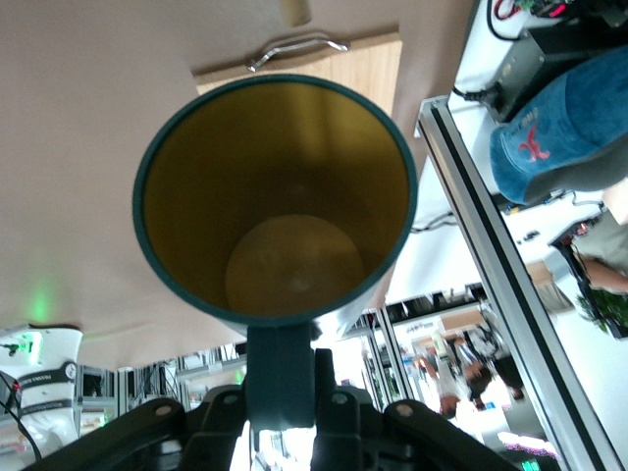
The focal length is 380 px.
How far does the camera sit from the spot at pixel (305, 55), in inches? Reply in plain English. The distance from the camera to the spot at pixel (305, 55) is 17.0 in.
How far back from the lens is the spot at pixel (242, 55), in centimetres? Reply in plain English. From where the picture was taken, the spot at pixel (242, 55) is about 41.7 cm away.
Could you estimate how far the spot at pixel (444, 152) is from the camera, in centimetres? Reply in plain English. Relative to the camera, the spot at pixel (444, 152) sits at a depth of 52.9 cm.
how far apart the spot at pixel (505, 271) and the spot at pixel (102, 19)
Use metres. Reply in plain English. The 3D distance between the spot at pixel (505, 271) and the spot at pixel (102, 19) comes to 0.497 m.
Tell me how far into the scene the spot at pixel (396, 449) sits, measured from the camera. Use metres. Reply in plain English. From where the picture was taken, the spot at pixel (396, 449) is about 0.106 m away.
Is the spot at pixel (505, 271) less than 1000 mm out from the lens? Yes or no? Yes
